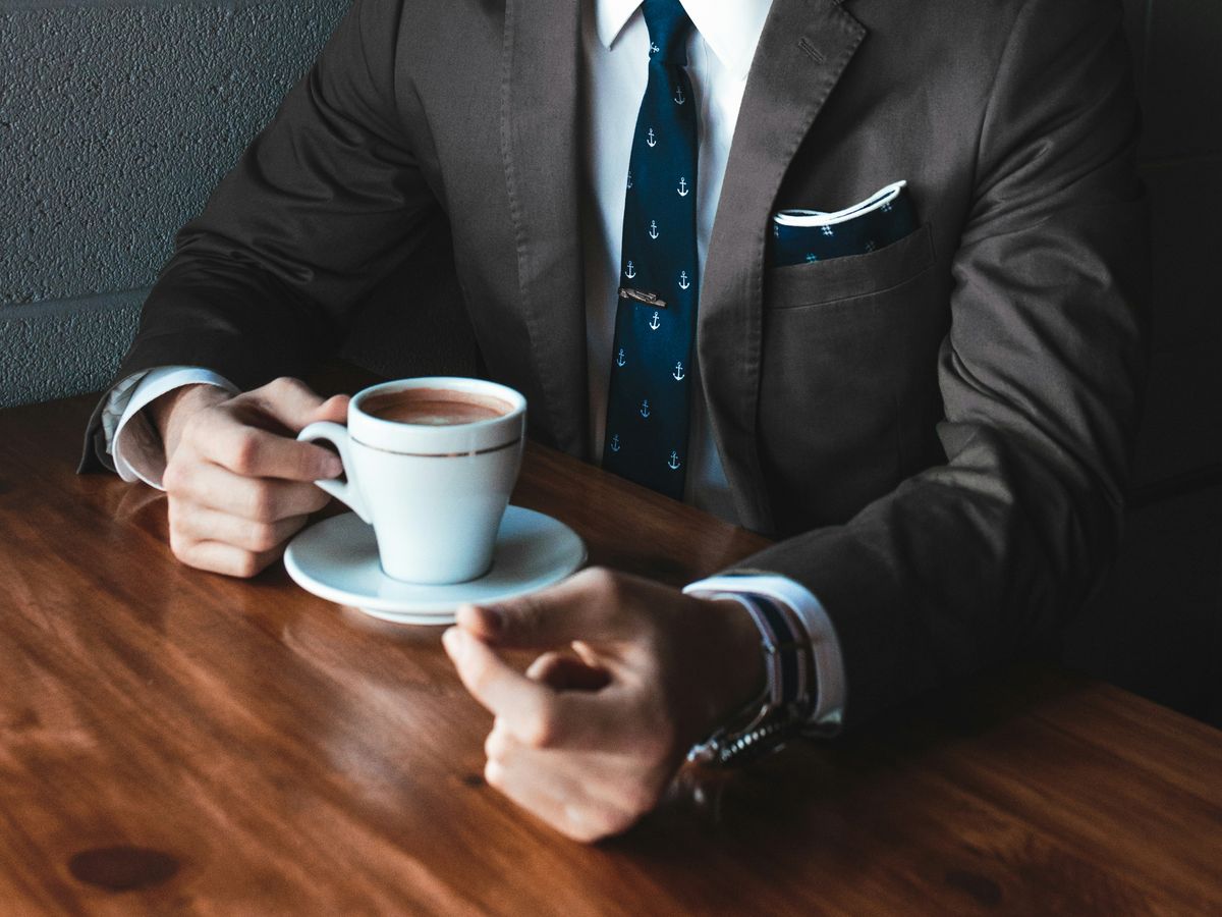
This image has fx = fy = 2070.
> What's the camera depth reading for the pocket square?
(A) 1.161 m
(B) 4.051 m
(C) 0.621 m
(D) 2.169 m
(A) 1.161 m
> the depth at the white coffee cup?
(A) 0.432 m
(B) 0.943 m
(B) 0.943 m
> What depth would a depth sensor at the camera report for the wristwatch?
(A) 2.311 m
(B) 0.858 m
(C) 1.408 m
(B) 0.858 m
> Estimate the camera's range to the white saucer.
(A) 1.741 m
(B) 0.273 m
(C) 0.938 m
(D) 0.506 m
(C) 0.938 m
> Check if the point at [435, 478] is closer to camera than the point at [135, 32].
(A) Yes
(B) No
(A) Yes
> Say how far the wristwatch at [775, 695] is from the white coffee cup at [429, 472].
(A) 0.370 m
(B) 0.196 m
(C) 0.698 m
(B) 0.196 m
